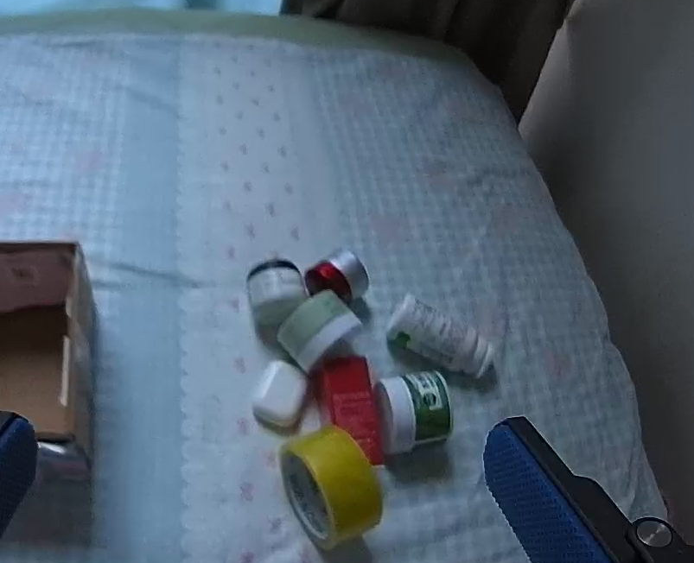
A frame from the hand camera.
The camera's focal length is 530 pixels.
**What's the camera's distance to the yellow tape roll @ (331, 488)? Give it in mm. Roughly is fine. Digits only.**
344

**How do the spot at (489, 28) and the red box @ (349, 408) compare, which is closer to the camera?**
red box @ (349, 408)

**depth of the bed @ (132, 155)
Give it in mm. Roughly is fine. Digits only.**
562

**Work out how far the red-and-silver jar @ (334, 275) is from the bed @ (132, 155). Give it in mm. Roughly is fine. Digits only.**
277

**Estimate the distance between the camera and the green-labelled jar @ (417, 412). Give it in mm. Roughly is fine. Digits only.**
423

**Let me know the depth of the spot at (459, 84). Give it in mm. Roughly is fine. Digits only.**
792

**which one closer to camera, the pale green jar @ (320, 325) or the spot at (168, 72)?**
pale green jar @ (320, 325)

